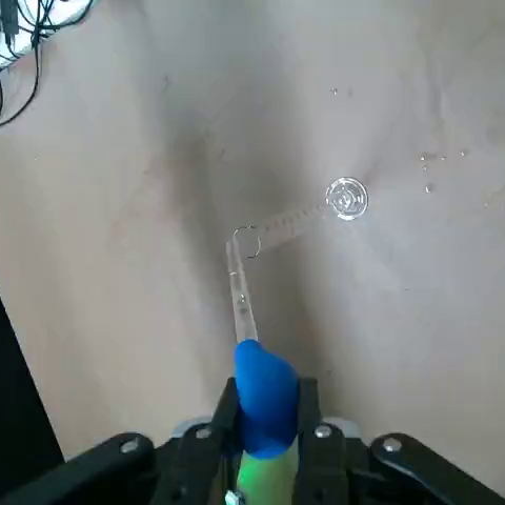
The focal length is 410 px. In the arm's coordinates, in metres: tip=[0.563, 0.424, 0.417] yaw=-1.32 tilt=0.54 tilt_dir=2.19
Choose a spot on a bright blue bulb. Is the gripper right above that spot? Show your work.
Bright blue bulb: pixel (261, 388)
Where the gripper would land: (456, 210)
Gap right in the image ≈ 0.006 m (measured parallel to the ground, though from here the point appears left of the landing spot)
Gap up in the image ≈ 0.017 m (measured parallel to the ground, though from here the point appears below the landing spot)
Image right, in the arm's axes = (cos(yaw), sin(yaw)) = (cos(-1.32), sin(-1.32)) = (0.248, -0.969)
Image up, in the arm's axes = (-sin(yaw), cos(yaw)) = (0.969, 0.248)
Move = gap right × image right + gap up × image up = 0.006 × (0.248, -0.969) + 0.017 × (0.969, 0.248) = (0.018, -0.002) m
New position = tip + move = (0.563, 0.424) + (0.018, -0.002) = (0.581, 0.422) m
Length of the move = √(0.018² + (-0.002)²) = 0.018 m
Lined up (within 0.02 m)? 0.018 < 0.02, so yes
